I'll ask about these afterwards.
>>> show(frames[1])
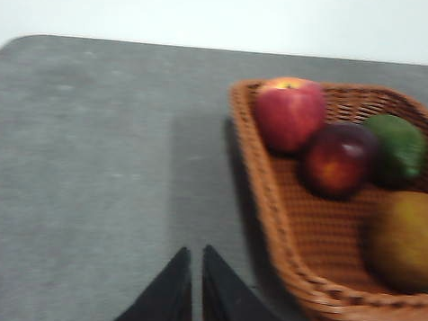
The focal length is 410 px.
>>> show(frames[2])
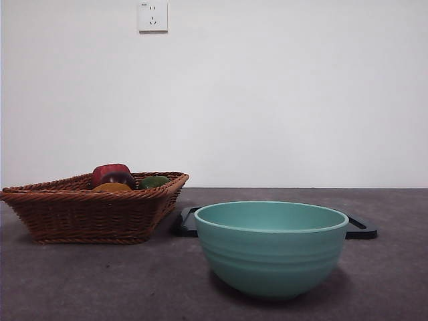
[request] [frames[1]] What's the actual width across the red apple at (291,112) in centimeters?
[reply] about 6.5 centimeters
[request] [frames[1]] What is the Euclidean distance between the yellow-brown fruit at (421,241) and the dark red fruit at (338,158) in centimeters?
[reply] about 9.3 centimeters
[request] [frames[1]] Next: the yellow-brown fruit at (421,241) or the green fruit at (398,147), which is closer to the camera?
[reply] the yellow-brown fruit
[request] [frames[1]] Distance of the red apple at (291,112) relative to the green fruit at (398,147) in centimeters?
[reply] about 9.5 centimeters
